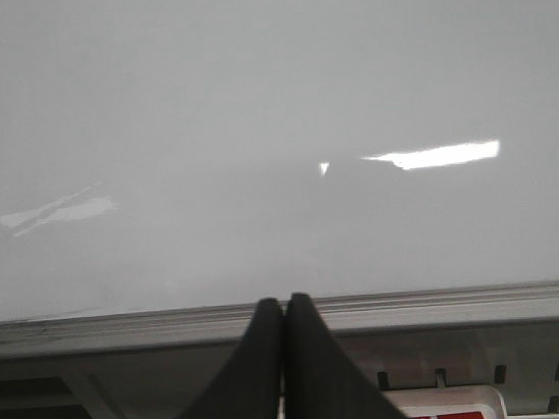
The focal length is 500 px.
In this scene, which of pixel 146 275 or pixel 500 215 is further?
pixel 146 275

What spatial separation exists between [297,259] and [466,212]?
8.9 centimetres

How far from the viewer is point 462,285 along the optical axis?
0.837 ft

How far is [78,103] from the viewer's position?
0.28 meters

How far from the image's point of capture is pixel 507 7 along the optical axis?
23.2 cm

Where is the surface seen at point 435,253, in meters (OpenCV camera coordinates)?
(0.079, 0.022, 0.254)

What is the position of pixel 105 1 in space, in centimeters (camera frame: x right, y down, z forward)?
(-9.3, -11.2, 27.0)

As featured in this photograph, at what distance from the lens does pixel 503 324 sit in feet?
0.83

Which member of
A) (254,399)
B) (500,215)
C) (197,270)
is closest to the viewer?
(254,399)

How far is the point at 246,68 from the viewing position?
25.9 cm

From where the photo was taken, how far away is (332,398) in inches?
2.90

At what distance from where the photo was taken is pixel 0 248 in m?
0.30

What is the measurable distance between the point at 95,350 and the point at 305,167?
0.16m

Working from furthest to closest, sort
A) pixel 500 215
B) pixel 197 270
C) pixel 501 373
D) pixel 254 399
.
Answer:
pixel 501 373 > pixel 197 270 > pixel 500 215 > pixel 254 399

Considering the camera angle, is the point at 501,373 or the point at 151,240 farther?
the point at 501,373

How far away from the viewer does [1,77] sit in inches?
11.25

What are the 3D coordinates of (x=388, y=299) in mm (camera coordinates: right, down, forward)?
(57, 47, 260)

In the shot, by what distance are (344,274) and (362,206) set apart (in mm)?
38

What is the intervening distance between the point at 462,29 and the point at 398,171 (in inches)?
2.92

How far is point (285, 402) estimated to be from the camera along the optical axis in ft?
0.33

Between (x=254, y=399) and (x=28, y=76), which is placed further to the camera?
(x=28, y=76)

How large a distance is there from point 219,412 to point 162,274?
0.22 meters

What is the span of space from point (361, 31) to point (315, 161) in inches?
2.69
